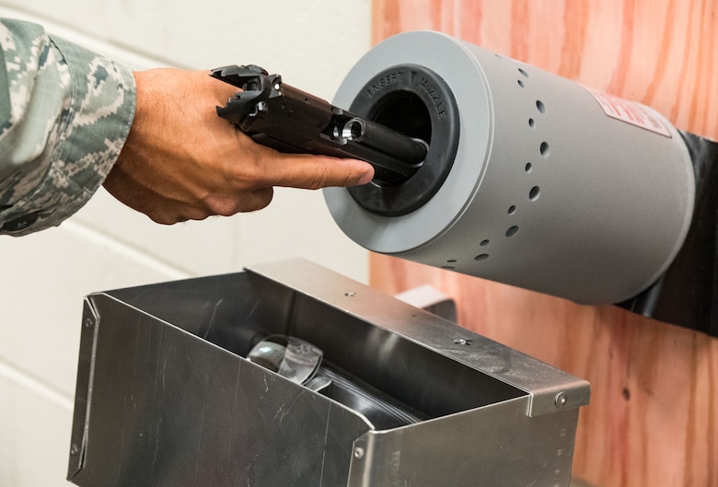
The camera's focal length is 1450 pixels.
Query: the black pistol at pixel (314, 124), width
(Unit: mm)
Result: 38 millimeters
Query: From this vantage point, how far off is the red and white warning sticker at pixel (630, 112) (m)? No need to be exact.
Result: 1.13 meters
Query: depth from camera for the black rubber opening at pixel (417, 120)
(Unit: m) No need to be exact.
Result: 1.09 meters
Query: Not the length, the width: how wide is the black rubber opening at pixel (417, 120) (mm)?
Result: 108 millimeters
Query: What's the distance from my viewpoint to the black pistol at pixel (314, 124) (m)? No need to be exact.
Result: 0.98 meters
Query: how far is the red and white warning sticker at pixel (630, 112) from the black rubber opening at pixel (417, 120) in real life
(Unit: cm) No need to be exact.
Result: 17 centimeters
